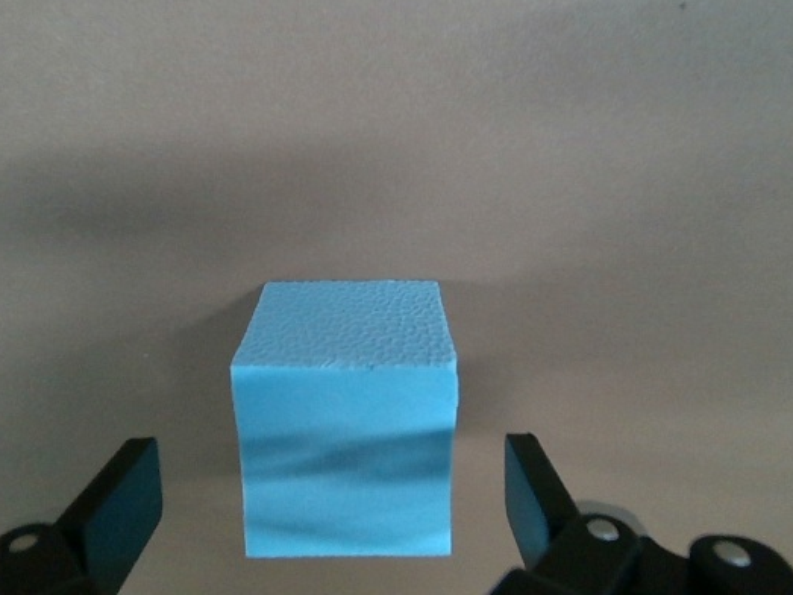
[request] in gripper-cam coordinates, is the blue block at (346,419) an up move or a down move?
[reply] up
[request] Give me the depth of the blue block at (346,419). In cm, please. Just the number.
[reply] 14.3
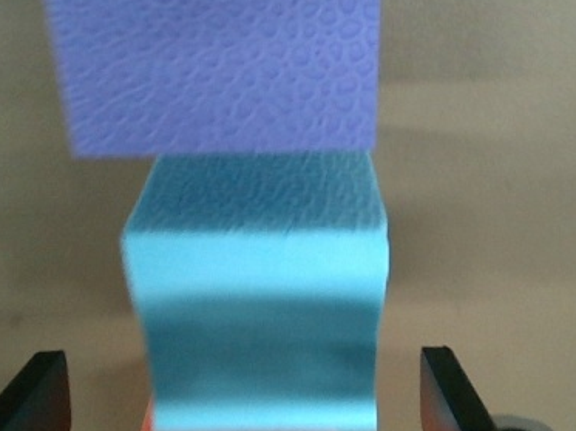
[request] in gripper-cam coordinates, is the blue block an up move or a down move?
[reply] up
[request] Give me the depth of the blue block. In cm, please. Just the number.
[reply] 13.5
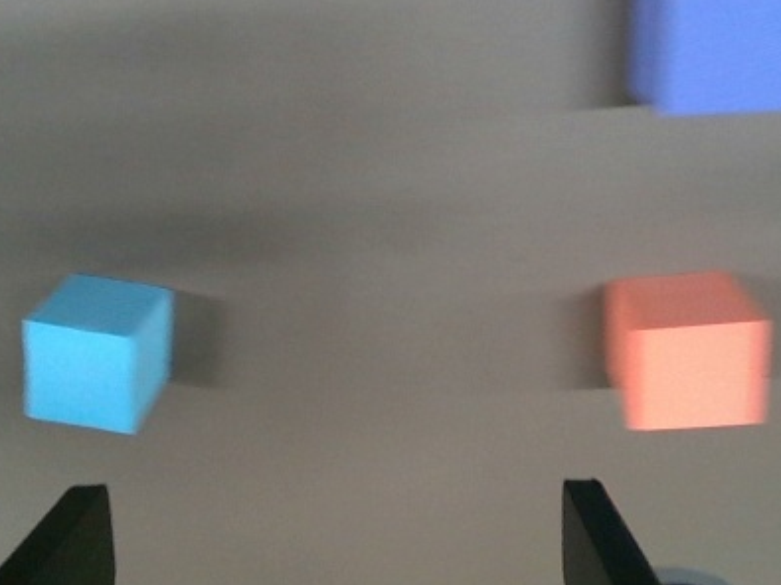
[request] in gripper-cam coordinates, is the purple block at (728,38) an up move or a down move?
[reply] up
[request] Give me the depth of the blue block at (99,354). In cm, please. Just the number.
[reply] 39.8
